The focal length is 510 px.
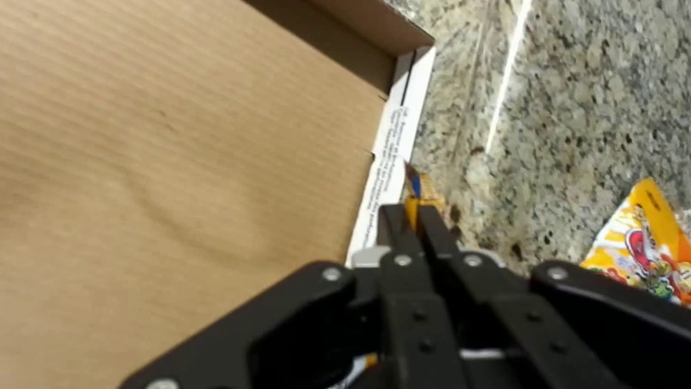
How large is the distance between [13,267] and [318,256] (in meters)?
0.18

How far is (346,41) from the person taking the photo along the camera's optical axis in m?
0.38

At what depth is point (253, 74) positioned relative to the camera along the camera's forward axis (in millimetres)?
331

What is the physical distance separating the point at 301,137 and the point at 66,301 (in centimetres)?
17.2

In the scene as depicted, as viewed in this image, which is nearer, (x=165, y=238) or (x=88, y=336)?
(x=88, y=336)

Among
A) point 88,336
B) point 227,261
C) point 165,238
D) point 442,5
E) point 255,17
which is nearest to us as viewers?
point 88,336

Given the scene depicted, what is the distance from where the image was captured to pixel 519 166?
0.978ft

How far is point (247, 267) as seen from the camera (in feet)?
1.04

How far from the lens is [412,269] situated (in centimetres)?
12.6

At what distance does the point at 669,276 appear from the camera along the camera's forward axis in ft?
1.11

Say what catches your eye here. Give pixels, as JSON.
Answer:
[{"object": "orange packet", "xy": [428, 195]}]

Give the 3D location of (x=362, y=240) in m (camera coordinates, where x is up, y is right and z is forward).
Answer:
(-0.031, 0.011, 0.352)

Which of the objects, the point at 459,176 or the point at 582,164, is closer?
the point at 459,176

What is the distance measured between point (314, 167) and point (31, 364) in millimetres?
198

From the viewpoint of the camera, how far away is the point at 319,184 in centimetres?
35.3

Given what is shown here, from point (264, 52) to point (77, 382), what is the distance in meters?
0.22

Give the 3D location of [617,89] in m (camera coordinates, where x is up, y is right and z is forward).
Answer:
(0.073, 0.189, 0.366)

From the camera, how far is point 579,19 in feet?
1.13
